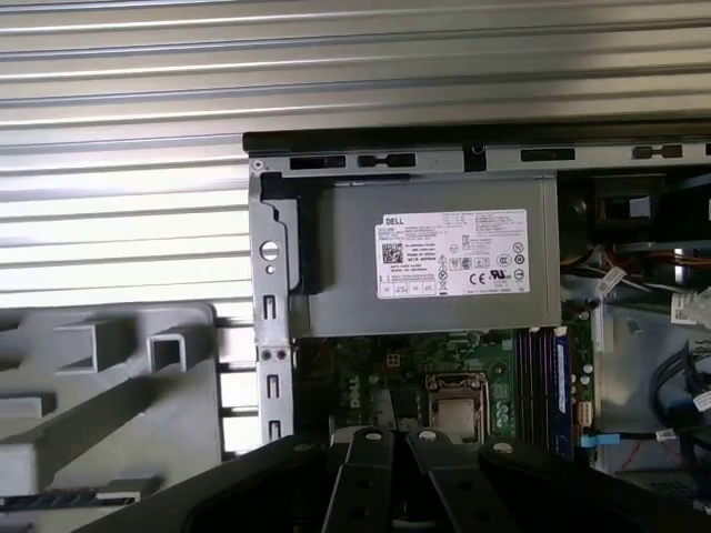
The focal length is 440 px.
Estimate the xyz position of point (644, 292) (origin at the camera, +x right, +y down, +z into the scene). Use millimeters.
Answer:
(228, 17, 343)

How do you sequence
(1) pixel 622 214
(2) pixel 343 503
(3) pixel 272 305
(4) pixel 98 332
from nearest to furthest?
(2) pixel 343 503 < (3) pixel 272 305 < (1) pixel 622 214 < (4) pixel 98 332

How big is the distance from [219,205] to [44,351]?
0.643 feet

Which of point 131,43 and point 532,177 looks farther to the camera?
point 131,43

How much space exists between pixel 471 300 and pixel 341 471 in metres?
0.147

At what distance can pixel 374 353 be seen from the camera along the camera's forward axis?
369mm

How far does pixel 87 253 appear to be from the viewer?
0.379 meters

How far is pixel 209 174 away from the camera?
14.78 inches

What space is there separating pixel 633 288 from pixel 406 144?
25.7 cm

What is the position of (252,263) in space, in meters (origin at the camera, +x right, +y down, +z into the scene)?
(-0.049, -0.004, 0.208)

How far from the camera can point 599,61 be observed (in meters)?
0.368

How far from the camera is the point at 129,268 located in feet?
1.242

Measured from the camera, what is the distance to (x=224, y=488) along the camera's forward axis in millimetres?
88

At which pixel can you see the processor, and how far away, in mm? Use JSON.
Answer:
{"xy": [457, 406], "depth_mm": 365}

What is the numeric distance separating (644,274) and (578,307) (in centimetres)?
5.6

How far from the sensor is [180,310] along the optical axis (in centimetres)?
37.7

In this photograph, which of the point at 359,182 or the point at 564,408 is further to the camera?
the point at 564,408

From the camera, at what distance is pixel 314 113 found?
14.67 inches
